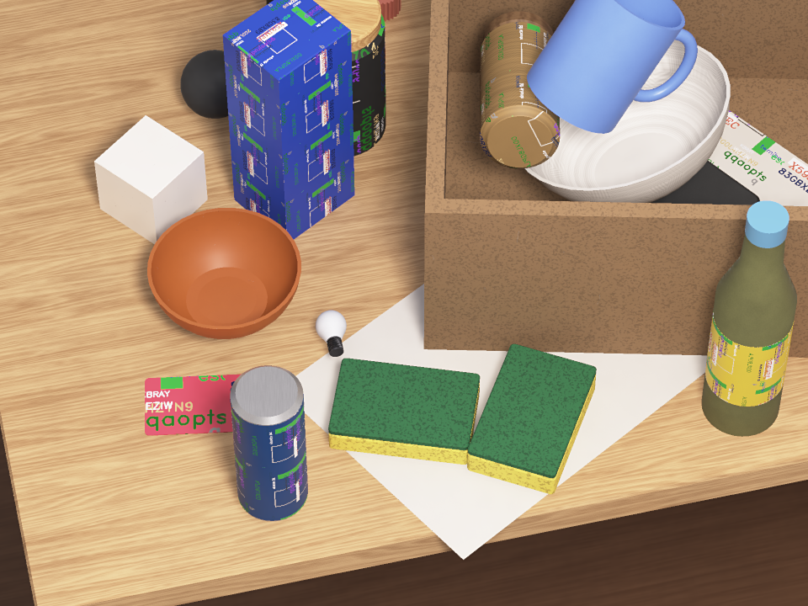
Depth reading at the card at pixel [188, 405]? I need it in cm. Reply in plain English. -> The card at pixel [188, 405] has a depth from the camera of 239 cm.
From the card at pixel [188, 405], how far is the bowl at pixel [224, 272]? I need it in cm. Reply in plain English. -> A string stretched from the card at pixel [188, 405] to the bowl at pixel [224, 272] would measure 13 cm.
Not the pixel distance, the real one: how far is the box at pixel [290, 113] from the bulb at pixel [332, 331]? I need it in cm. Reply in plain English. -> The estimated distance from the bulb at pixel [332, 331] to the box at pixel [290, 113] is 17 cm.
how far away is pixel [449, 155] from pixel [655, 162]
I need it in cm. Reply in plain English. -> Going straight from pixel [655, 162] to pixel [449, 155] covers 18 cm.
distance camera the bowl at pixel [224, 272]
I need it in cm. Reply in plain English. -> The camera is separated from the bowl at pixel [224, 272] by 246 cm.
